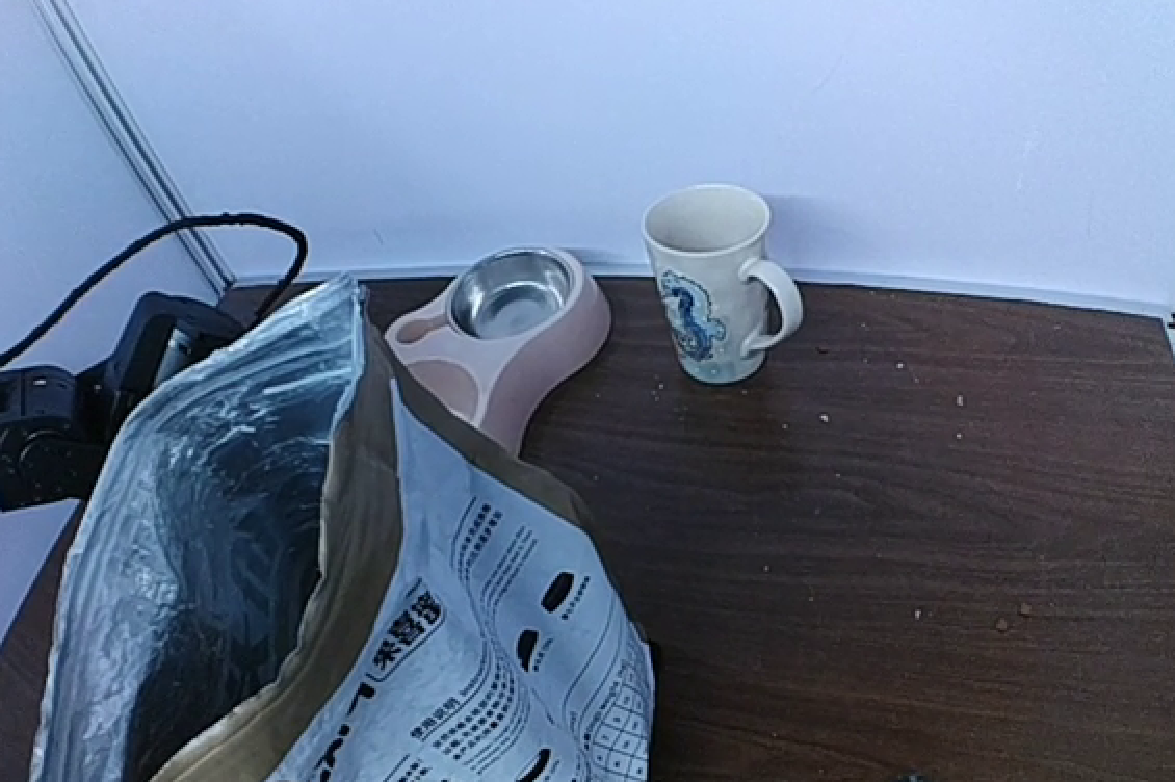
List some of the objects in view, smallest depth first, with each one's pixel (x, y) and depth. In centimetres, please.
1. white ceramic mug: [706, 244]; 52.3 cm
2. pink pet bowl: [514, 325]; 63.9 cm

